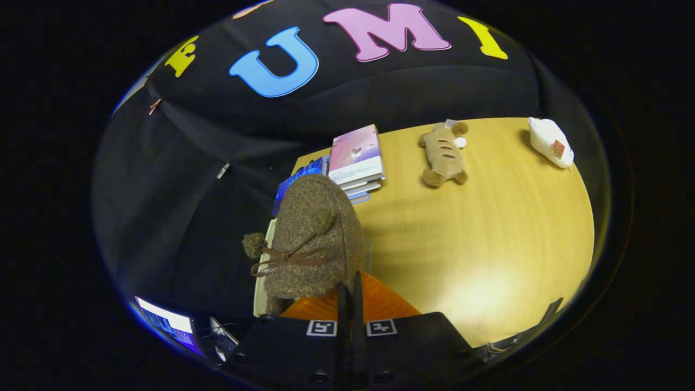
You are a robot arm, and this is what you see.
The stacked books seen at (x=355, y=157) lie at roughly 0.493 meters from the camera.
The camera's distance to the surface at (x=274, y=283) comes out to 0.109 meters.
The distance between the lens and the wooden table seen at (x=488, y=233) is 0.306 meters.
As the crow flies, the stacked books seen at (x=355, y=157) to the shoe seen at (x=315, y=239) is 0.407 meters.
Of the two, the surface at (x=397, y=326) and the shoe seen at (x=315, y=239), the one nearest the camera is the surface at (x=397, y=326).
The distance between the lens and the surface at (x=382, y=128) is 0.683 meters.
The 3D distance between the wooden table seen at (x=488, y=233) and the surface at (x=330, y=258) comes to 0.371 meters.
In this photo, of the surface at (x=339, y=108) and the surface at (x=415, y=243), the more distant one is the surface at (x=339, y=108).
